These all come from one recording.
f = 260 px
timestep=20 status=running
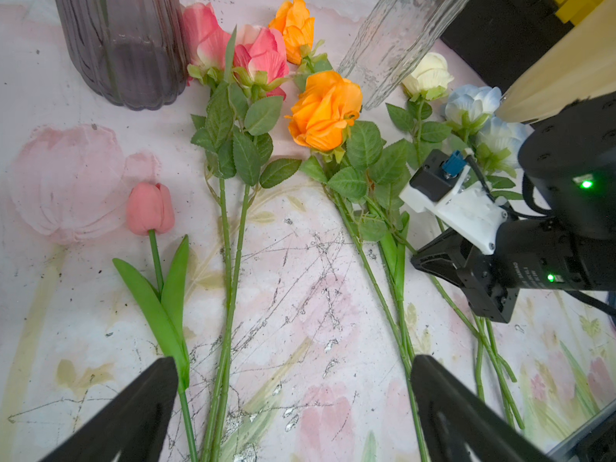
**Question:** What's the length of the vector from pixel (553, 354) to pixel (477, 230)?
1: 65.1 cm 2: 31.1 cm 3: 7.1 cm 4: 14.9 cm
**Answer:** 2

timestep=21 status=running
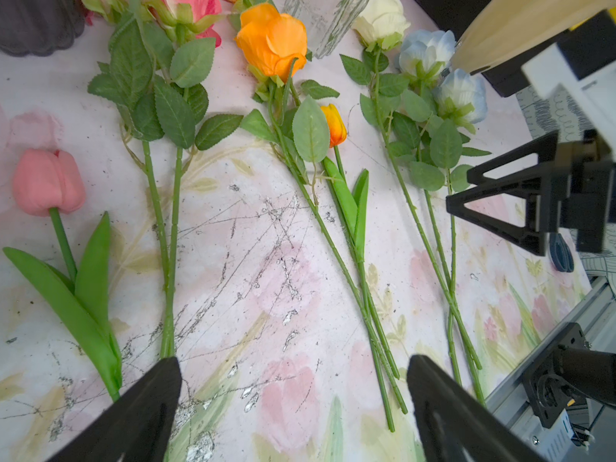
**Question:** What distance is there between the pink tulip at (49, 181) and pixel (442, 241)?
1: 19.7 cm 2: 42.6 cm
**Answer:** 2

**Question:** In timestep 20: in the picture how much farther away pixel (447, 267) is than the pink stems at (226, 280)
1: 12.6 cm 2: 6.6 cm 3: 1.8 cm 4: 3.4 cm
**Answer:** 2

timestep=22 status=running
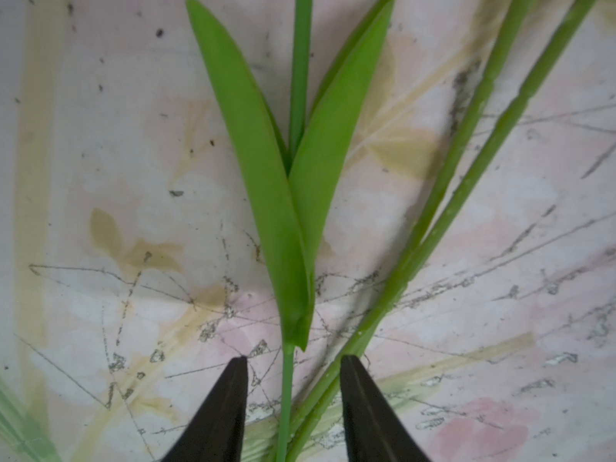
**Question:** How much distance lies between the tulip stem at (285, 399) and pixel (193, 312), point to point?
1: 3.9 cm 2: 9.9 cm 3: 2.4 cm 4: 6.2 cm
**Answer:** 4

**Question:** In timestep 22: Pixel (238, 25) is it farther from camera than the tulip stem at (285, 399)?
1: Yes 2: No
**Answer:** 2

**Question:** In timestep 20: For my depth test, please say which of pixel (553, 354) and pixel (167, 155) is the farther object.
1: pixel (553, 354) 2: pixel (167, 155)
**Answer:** 1

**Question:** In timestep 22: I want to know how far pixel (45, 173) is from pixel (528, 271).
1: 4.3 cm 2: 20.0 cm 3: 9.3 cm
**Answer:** 2

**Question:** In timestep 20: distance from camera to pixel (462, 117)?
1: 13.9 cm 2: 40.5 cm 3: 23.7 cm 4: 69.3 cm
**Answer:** 2

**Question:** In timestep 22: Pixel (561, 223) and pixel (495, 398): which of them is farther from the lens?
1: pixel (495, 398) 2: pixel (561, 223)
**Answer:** 1

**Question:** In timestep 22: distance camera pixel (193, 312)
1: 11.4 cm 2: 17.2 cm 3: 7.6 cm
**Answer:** 1

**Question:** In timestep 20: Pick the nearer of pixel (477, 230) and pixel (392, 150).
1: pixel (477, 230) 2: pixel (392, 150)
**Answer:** 1

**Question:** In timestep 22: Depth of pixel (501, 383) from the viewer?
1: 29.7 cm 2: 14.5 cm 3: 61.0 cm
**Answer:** 2

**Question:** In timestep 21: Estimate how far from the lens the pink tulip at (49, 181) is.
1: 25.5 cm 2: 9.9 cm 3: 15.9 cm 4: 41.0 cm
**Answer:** 3

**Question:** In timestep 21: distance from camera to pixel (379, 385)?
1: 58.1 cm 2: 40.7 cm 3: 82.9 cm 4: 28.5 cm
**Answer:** 4

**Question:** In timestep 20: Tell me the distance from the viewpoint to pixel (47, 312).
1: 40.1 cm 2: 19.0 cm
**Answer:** 2

